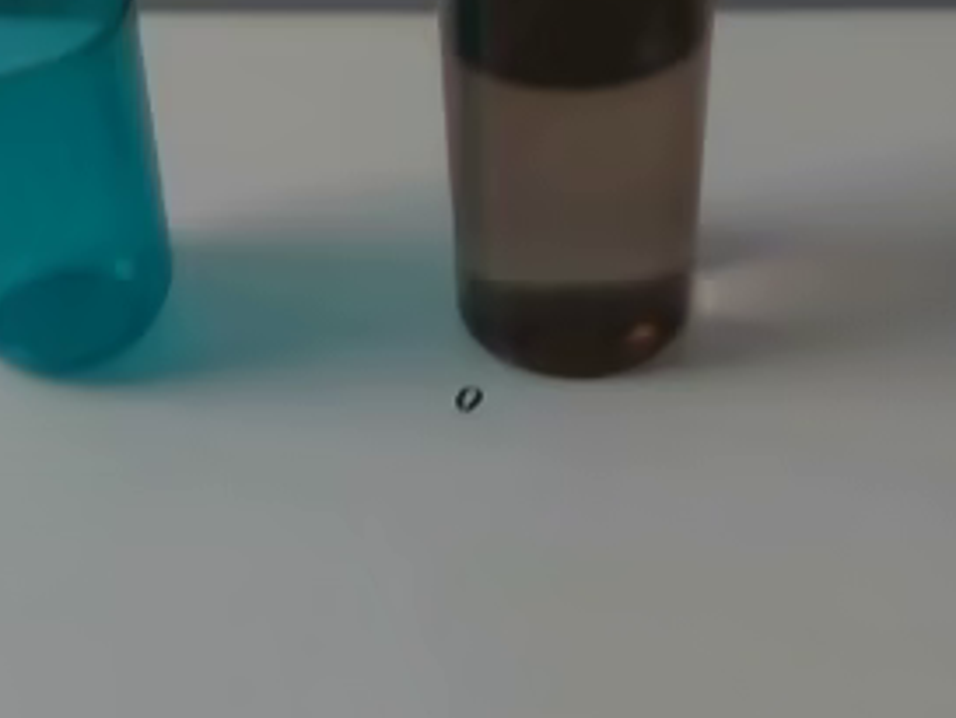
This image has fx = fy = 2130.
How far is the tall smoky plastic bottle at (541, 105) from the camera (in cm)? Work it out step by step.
True size ≈ 5.9 cm
Edge pixels: (446, 105), (705, 105)
Apparent size = 705 − 446 = 259 px
Distance from the camera = focal length × true size ÷ apparent size = 2130 × 5.9 ÷ 259 = 48.5 cm
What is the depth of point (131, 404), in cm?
54.5
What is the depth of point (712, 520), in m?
0.50
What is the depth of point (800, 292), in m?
0.56
